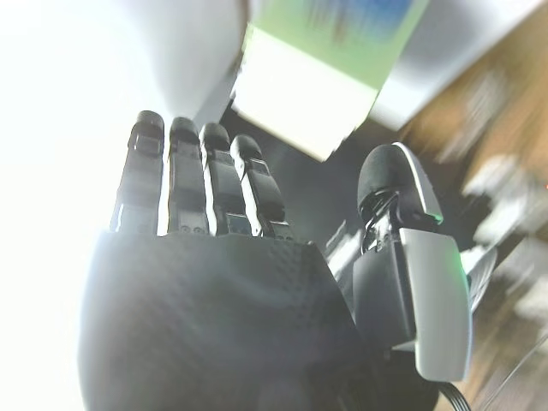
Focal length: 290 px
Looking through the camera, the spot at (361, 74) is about 325 mm away.
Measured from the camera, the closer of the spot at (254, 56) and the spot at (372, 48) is the spot at (372, 48).
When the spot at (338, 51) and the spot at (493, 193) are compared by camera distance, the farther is the spot at (493, 193).
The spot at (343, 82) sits 339 mm from the camera.
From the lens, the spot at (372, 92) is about 332 mm away.
